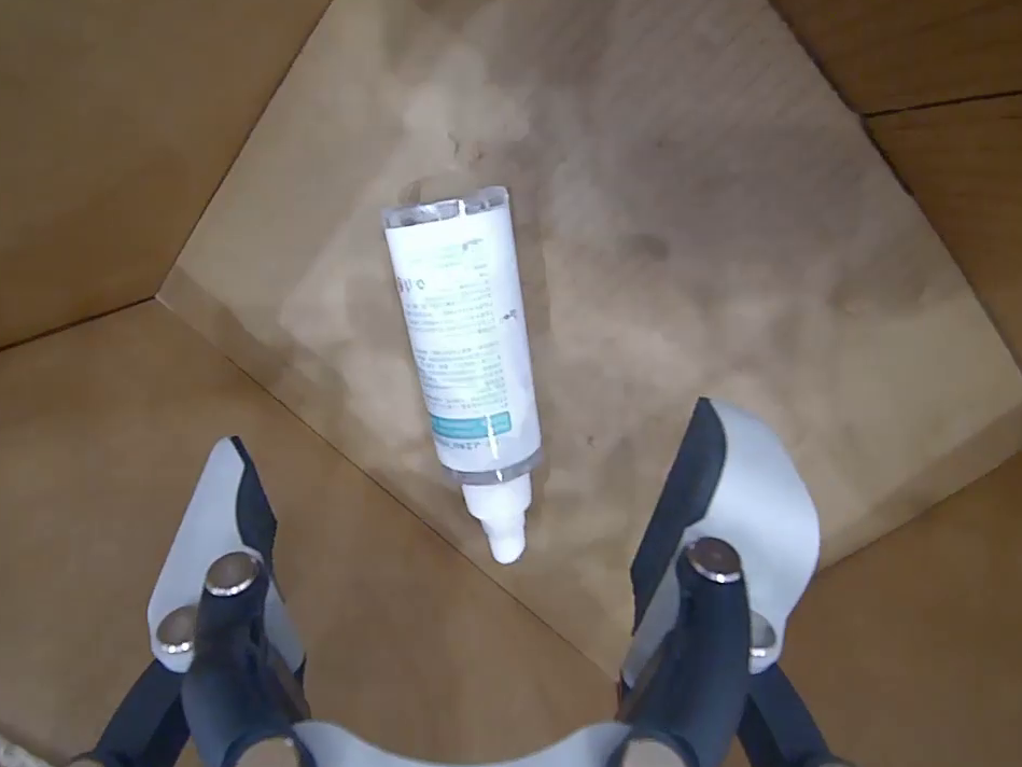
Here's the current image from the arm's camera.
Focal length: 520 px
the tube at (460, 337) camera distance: 0.16 meters
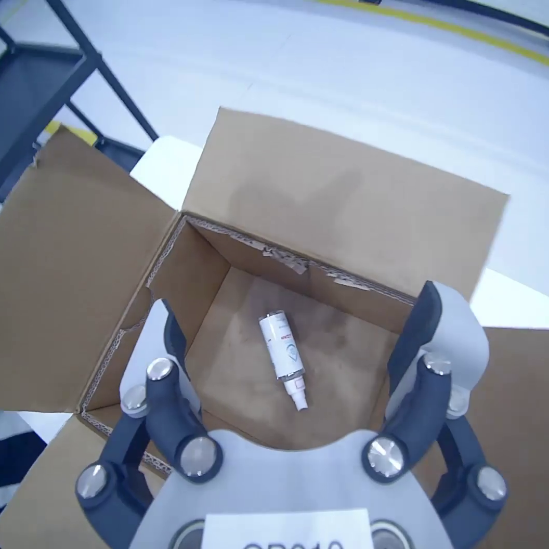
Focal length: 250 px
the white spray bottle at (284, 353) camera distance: 0.34 meters
